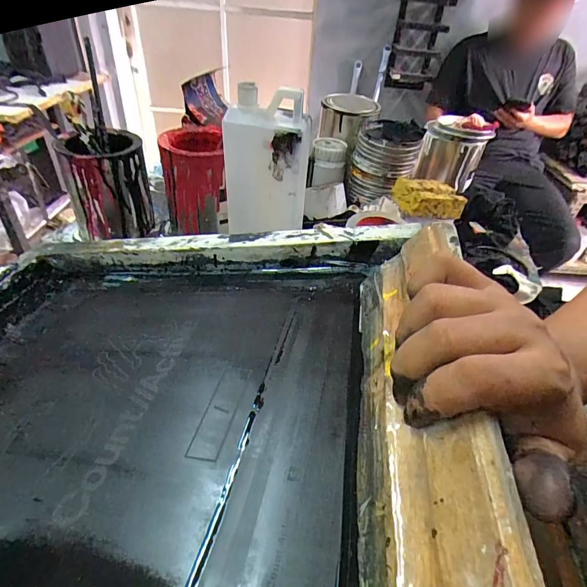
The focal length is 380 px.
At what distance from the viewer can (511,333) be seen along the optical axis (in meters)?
0.170

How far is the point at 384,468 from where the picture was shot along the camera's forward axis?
7.22 inches

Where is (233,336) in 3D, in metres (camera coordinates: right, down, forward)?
(-0.053, 0.037, 0.334)

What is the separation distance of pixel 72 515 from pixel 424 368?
8.74 inches

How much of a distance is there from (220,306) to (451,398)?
256 millimetres

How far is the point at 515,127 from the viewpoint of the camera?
153.1cm

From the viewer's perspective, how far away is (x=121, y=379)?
31.3 cm

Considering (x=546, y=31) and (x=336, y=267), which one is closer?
(x=336, y=267)

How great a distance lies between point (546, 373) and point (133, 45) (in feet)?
7.033

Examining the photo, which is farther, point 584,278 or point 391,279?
point 584,278

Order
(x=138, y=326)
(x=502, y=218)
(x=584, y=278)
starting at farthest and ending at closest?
(x=584, y=278) → (x=502, y=218) → (x=138, y=326)

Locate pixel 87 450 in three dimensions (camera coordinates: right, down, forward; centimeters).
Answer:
(-14.3, 10.9, 26.3)

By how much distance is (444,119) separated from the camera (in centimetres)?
68.1

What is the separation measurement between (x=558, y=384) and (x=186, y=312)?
30.1cm

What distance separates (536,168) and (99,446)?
1918 millimetres

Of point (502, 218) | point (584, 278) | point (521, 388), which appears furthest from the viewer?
point (584, 278)

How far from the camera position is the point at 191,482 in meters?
0.233

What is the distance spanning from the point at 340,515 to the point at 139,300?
11.60 inches

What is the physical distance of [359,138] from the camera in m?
0.630

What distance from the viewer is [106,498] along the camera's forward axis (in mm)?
232

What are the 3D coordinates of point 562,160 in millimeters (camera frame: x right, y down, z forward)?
(1201, -594, 1695)

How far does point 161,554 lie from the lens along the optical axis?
20.3 centimetres
